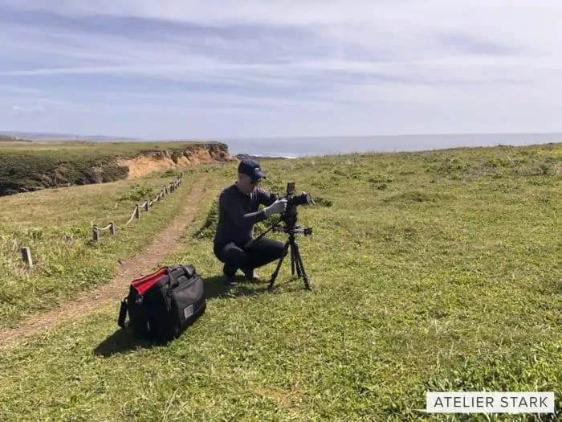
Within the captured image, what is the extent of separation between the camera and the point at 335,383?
498cm

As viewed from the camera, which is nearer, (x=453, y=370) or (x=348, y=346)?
(x=453, y=370)

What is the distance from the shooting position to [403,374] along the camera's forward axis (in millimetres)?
5039

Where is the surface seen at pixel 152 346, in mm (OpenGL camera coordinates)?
(-1786, -1881, -6152)

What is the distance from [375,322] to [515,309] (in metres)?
2.27

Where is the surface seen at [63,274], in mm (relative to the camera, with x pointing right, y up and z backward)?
(-4710, -1370, -9531)

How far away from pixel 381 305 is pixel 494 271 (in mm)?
3122

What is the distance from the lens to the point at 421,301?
7.38m

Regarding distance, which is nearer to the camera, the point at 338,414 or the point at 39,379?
the point at 338,414

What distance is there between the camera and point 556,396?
3725 mm

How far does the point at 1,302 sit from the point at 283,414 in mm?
6266

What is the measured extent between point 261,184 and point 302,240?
12456 millimetres

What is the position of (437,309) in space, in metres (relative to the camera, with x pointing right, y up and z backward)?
(2.46, -1.55, -6.94)

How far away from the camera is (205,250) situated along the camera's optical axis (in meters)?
11.9

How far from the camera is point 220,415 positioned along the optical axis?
174 inches

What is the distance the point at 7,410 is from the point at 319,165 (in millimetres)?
32419

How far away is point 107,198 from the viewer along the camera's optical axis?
25984 mm

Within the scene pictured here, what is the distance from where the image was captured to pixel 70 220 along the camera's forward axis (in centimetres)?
1947

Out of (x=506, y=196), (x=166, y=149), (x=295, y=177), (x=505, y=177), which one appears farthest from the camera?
(x=166, y=149)

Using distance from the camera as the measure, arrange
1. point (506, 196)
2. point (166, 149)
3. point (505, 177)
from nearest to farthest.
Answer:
1. point (506, 196)
2. point (505, 177)
3. point (166, 149)

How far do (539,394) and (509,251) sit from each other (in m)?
7.13

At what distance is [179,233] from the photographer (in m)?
15.5
